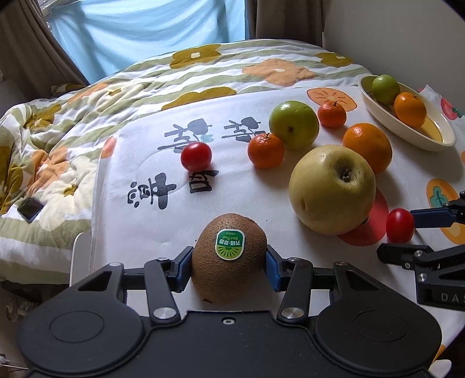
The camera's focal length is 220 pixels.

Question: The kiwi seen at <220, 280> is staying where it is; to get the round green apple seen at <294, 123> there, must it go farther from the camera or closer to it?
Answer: Closer.

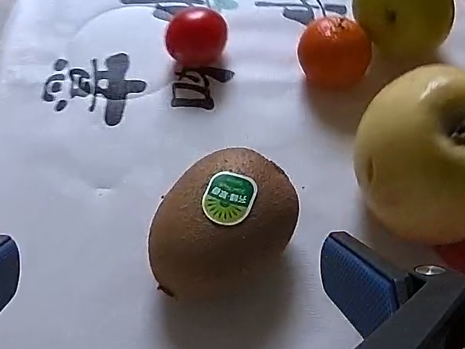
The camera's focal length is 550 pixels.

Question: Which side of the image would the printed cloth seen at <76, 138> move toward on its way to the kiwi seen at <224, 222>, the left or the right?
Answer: Right.

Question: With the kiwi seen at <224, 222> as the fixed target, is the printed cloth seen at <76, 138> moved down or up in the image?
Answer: Down.

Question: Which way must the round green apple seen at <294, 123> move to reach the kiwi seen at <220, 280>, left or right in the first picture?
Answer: Left.

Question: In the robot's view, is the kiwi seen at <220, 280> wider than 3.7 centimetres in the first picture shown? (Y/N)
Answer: Y.

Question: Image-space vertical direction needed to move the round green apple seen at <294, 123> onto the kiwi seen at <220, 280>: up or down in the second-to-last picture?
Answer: Down.

